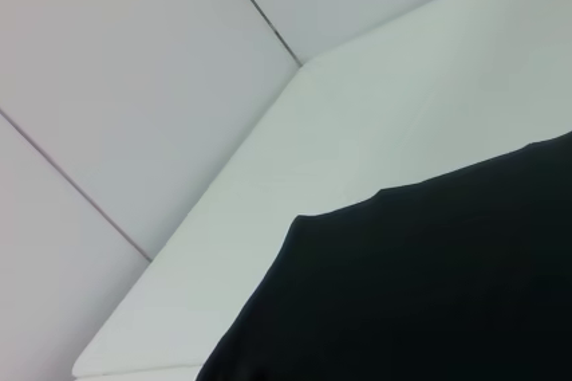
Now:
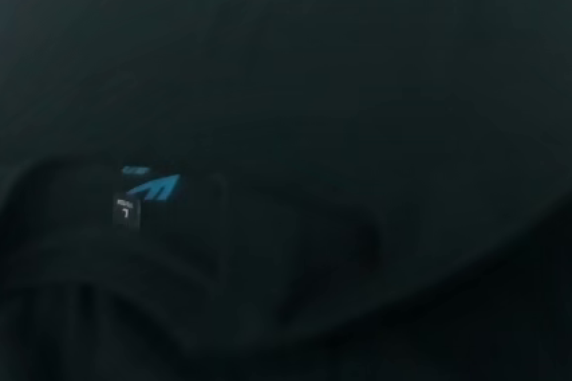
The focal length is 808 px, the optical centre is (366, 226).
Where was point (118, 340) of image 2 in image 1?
out of view
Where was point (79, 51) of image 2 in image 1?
[371, 321]
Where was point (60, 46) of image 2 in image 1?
[356, 316]
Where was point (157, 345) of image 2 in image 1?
out of view
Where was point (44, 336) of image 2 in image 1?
out of view
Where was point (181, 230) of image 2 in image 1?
out of view
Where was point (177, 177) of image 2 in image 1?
out of view
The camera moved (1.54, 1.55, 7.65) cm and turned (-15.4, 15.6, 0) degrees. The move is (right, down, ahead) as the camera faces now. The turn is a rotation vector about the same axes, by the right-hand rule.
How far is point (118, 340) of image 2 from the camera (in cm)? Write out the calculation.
In image 1: out of view, so can't triangulate
Depth ≈ 33.5 cm
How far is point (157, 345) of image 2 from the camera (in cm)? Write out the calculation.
In image 1: out of view, so can't triangulate
Depth ≈ 32.4 cm
